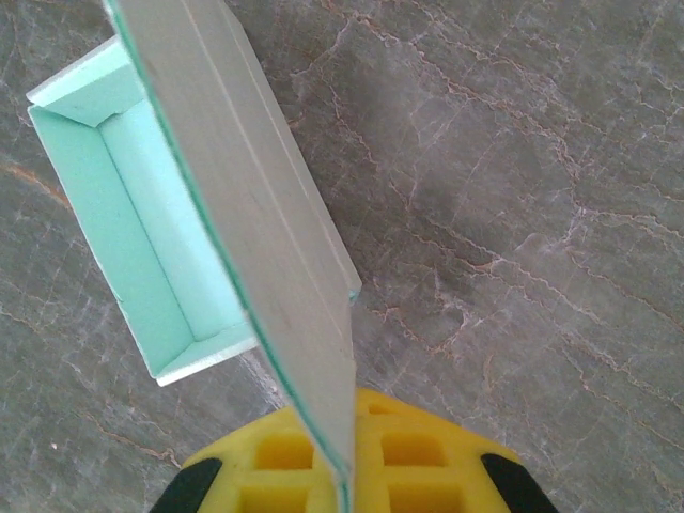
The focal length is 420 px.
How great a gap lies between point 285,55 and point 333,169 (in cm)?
6.4

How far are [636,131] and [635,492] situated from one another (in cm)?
17.5

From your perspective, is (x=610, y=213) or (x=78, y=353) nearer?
(x=610, y=213)

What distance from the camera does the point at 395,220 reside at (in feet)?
0.70

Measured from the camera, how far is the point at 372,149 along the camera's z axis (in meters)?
0.21

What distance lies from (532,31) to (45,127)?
23.7 centimetres

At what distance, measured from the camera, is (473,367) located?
21.3 cm

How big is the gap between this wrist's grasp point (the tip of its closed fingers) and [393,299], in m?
0.13

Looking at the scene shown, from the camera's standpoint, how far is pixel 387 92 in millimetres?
207

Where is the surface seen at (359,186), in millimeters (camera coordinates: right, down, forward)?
(7, -34, 214)

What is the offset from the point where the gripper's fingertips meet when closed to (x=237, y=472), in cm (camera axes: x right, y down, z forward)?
(-1.6, -0.3, -3.3)

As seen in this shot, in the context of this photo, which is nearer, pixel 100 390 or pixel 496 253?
pixel 496 253

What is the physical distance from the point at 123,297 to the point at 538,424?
21.6cm

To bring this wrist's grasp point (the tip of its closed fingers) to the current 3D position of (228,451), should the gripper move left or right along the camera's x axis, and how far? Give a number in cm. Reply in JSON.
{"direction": "left", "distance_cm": 1.9}

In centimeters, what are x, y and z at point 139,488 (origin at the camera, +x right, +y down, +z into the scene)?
(-12.8, 14.6, 25.6)

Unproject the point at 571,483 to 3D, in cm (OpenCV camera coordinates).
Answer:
(11.4, 11.7, 21.0)

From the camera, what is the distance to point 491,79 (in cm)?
19.8

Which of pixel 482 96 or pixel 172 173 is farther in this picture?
pixel 172 173

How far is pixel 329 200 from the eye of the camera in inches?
8.56

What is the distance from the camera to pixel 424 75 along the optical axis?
7.99 inches

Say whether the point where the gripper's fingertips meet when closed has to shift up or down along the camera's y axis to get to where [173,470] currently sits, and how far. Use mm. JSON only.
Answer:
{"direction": "down", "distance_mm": 97}

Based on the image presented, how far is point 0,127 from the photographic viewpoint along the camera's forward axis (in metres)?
0.25

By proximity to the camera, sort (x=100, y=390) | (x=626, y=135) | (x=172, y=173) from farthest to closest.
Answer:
(x=100, y=390), (x=172, y=173), (x=626, y=135)

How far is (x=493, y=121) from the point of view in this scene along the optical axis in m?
0.20

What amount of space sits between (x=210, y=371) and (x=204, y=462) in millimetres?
189

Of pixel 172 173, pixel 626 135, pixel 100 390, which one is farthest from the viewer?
pixel 100 390

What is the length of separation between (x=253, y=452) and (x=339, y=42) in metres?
0.20
